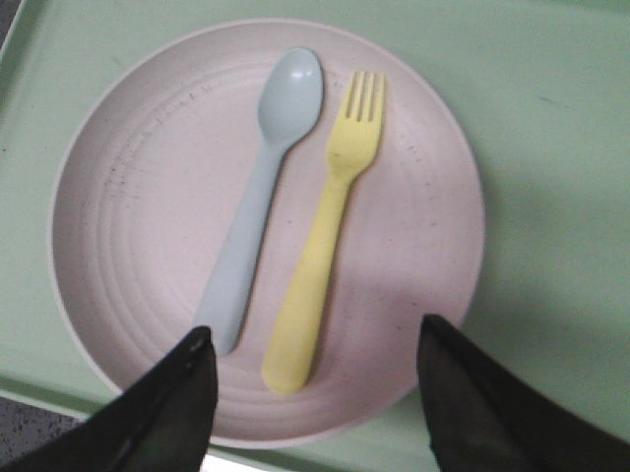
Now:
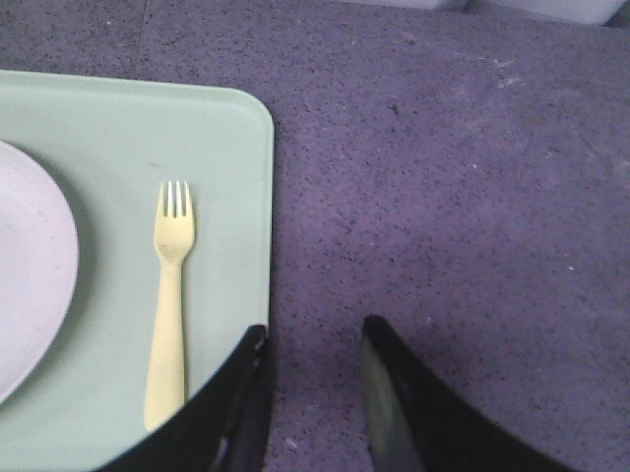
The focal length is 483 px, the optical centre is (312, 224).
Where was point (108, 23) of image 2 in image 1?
out of view
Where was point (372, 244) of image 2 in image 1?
out of view
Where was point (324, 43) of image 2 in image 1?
out of view
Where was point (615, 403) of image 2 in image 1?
out of view
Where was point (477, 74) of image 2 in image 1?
out of view
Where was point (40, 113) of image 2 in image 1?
[410, 14]
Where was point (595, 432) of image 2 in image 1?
out of view
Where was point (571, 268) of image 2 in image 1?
out of view
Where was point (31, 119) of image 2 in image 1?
[398, 21]
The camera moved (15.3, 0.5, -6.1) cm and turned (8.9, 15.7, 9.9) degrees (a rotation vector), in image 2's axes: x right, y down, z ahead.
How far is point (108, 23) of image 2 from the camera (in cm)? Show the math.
Same point in image 1: out of view, so can't triangulate
Depth ≈ 39.1 cm
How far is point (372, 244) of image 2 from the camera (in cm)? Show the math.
Same point in image 1: out of view, so can't triangulate
Depth ≈ 34.7 cm
